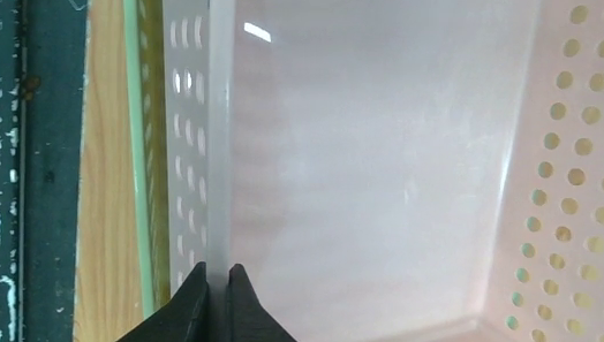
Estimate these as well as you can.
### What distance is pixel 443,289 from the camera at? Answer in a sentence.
The camera depth at pixel 443,289 is 28.7cm.

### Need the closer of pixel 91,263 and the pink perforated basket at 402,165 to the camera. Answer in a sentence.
Of pixel 91,263 and the pink perforated basket at 402,165, the lower depth value goes to the pink perforated basket at 402,165.

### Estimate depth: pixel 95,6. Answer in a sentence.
The range from the camera to pixel 95,6 is 26.9cm.

